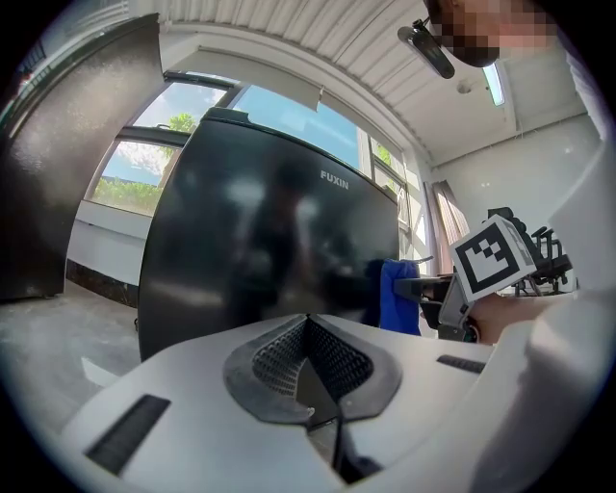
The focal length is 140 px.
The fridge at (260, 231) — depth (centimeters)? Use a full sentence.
The estimated depth of the fridge at (260, 231) from the camera is 15.7 cm.
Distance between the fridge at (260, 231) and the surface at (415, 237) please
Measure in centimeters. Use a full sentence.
The 3D distance between the fridge at (260, 231) and the surface at (415, 237) comes to 235.7 cm.
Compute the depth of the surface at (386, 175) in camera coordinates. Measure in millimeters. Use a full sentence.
The range from the camera to the surface at (386, 175) is 2011 mm.
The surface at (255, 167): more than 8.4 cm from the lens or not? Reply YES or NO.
YES
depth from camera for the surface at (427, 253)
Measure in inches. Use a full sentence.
From the lens, the surface at (427, 253) is about 65.3 in away.
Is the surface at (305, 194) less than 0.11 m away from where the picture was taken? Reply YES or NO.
NO
